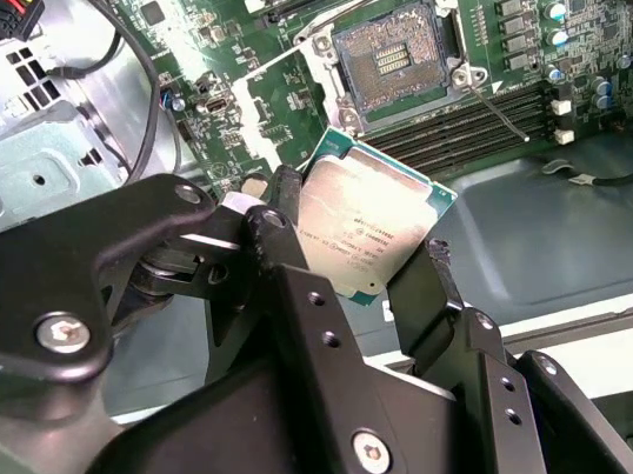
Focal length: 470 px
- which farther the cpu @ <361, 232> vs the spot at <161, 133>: The spot at <161, 133>
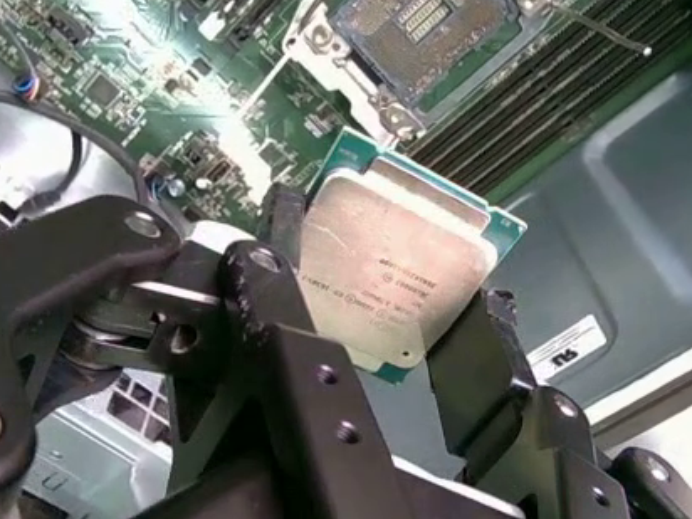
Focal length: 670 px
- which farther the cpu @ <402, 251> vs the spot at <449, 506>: The cpu @ <402, 251>
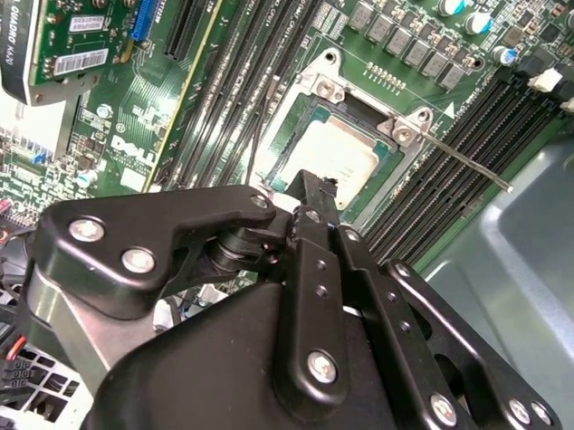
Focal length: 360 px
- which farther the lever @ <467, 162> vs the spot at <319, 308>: The lever @ <467, 162>
